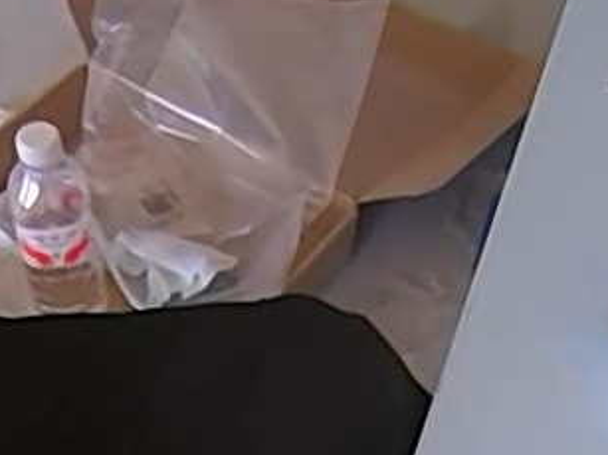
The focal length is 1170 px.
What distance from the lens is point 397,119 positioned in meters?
1.185

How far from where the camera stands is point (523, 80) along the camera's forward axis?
3.894 ft

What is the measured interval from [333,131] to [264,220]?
0.099 meters

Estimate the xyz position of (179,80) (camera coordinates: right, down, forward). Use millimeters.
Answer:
(-115, -136, 1073)

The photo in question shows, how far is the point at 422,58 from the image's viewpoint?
124.5cm

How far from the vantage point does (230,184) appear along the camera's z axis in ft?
3.495

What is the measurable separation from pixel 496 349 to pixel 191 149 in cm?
66.7

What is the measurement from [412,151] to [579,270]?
2.121 feet

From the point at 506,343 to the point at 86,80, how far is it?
2.436 ft

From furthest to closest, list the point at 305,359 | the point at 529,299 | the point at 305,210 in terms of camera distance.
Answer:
the point at 305,210
the point at 529,299
the point at 305,359

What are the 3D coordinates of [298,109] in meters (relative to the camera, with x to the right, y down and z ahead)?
(-0.005, -0.103, 1.025)

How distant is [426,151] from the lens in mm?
1119

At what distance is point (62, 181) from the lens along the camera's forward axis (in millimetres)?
904

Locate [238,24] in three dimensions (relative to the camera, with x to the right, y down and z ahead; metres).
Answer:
(-0.061, -0.189, 1.083)

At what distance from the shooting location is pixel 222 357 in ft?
1.418

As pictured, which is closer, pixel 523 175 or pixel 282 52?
pixel 523 175

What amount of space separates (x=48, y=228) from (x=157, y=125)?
234 millimetres

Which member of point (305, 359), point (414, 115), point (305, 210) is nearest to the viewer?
point (305, 359)

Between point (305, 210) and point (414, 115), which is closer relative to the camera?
point (305, 210)

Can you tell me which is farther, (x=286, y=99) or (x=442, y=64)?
(x=442, y=64)

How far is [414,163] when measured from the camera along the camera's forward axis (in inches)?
42.67

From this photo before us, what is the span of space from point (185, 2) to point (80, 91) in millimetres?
137

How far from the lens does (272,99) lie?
104.0cm
